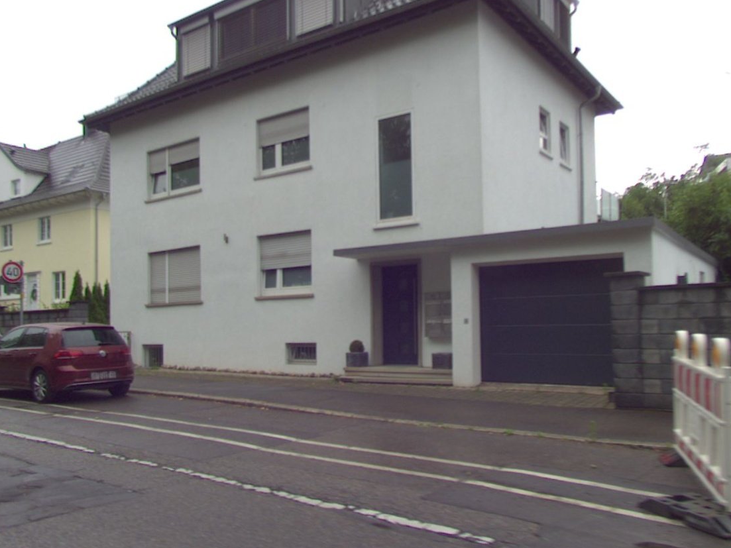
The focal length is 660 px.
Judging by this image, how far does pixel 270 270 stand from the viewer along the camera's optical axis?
16.7 meters

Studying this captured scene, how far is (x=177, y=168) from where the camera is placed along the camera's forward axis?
73.7 feet

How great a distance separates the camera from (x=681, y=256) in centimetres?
1227

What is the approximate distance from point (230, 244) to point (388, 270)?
4741 millimetres

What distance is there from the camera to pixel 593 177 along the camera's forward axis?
1958 cm

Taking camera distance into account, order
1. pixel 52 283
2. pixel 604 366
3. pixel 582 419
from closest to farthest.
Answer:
pixel 582 419
pixel 604 366
pixel 52 283

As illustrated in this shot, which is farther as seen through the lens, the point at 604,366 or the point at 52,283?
the point at 52,283

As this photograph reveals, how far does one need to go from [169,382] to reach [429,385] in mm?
5921

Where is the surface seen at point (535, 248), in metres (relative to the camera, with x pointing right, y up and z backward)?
(2.97, 0.41, -11.63)

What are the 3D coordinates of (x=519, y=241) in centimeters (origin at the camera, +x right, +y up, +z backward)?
(272, 55, -1182)

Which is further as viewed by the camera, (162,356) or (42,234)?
(42,234)

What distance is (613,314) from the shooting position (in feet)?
36.6

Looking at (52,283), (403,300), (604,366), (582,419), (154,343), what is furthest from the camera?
(52,283)

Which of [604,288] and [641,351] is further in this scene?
[604,288]

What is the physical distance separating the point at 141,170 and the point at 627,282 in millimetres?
14847

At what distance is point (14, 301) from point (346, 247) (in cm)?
2662

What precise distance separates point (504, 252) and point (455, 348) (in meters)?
1.96

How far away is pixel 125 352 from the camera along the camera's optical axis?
12663 millimetres

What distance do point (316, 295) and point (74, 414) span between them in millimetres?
6411

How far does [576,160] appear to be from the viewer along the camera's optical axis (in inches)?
723

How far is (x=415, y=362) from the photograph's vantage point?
14131mm

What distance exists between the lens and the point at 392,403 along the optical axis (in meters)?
10.9

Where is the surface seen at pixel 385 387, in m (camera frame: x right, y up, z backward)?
(0.38, -2.15, -12.69)
